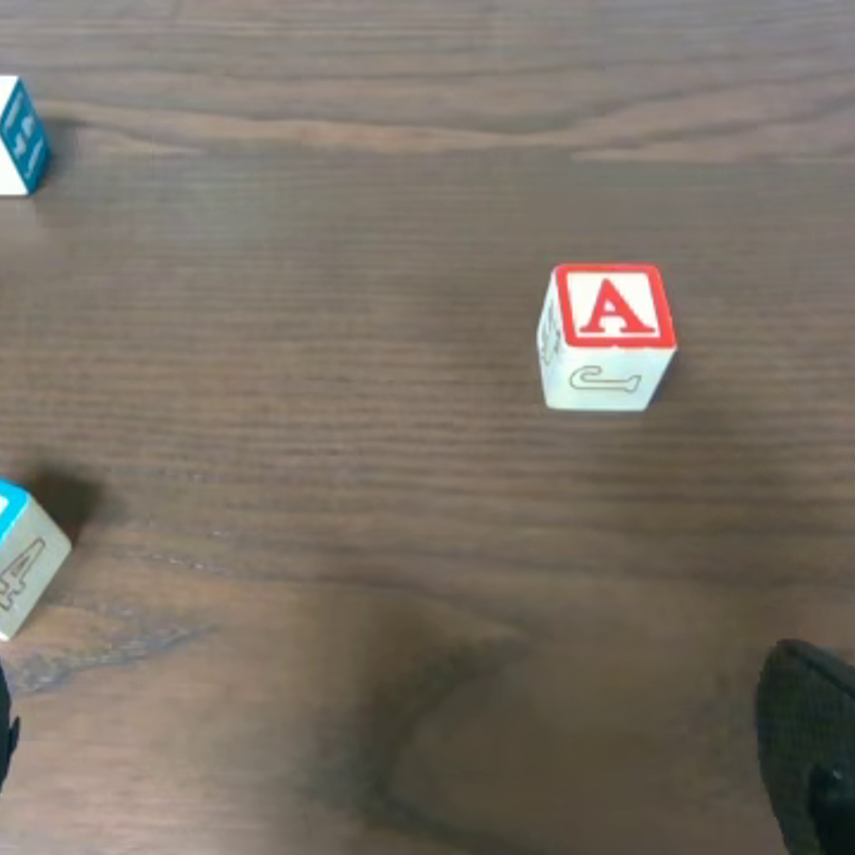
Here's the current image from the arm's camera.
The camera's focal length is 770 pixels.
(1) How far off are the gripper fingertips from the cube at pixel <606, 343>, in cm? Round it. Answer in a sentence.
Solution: The distance from the fingertips to the cube at pixel <606, 343> is 14 cm.
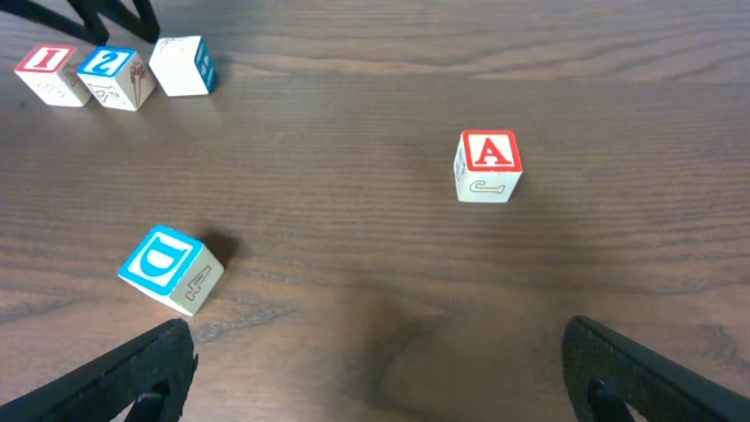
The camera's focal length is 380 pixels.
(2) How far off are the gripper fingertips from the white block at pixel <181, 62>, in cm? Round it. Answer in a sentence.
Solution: The distance from the fingertips to the white block at pixel <181, 62> is 24 cm.
